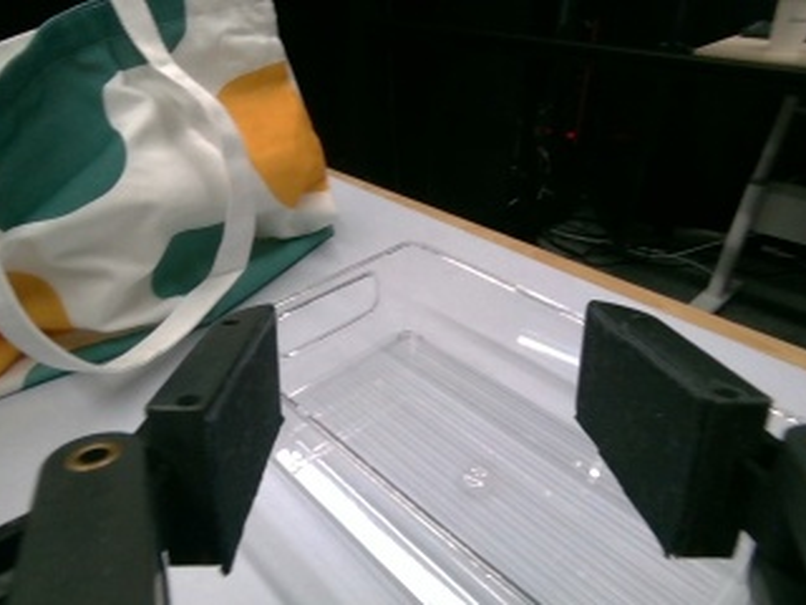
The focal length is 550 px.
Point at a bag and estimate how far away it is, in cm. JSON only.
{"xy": [66, 205], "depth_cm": 33.8}
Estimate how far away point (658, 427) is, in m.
0.077
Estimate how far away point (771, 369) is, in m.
0.379
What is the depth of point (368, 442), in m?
0.334
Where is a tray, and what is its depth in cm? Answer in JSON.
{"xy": [457, 465], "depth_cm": 32.0}
